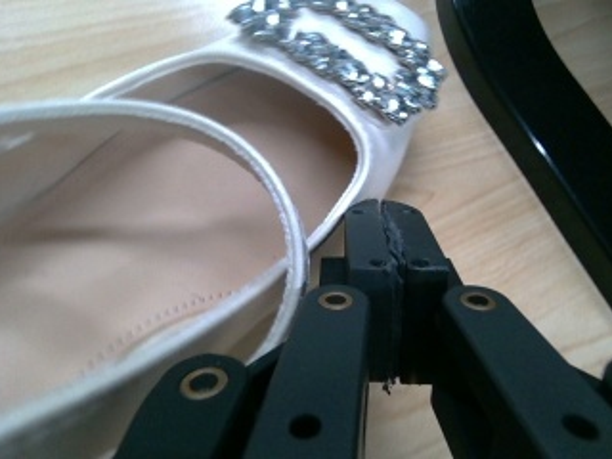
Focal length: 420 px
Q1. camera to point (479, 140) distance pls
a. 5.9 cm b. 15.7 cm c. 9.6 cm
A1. b

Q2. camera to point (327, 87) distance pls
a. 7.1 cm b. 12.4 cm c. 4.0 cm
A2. b

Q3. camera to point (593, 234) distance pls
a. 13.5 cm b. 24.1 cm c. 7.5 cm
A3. a

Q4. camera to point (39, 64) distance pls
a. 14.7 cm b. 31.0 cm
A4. a

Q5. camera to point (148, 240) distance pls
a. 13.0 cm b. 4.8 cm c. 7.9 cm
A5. a

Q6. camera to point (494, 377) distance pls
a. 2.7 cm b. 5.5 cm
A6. b

